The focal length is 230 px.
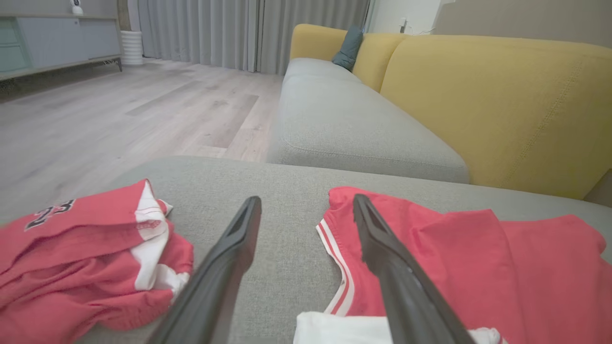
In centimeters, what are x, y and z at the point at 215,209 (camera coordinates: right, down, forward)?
(-11.1, 3.4, 28.9)

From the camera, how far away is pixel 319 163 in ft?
1.896

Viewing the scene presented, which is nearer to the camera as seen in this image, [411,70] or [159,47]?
[411,70]

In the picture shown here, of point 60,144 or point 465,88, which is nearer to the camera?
point 465,88

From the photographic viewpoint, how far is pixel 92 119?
1306mm

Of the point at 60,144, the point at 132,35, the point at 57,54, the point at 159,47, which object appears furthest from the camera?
the point at 159,47

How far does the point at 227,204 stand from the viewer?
29.9 cm

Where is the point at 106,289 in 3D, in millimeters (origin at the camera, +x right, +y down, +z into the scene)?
(-139, 75, 157)

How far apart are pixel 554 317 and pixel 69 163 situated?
1.434 metres

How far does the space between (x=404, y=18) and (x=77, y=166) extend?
247.4 centimetres

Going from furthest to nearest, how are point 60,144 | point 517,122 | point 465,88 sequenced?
point 60,144, point 465,88, point 517,122

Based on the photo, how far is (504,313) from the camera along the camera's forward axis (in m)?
0.189

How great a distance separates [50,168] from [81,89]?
1.292 meters

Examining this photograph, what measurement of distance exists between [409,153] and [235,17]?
3421 mm

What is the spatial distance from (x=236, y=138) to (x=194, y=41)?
2725 millimetres

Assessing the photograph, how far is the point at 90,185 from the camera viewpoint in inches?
33.21

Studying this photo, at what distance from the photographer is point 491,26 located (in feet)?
3.404

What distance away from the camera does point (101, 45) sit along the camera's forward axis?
203.7cm

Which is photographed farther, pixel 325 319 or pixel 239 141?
pixel 239 141

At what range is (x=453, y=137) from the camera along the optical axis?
779mm

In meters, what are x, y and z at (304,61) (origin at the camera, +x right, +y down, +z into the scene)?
(-0.009, -1.069, 2.059)

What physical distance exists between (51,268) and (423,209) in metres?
0.340

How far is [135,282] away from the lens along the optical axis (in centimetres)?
16.1
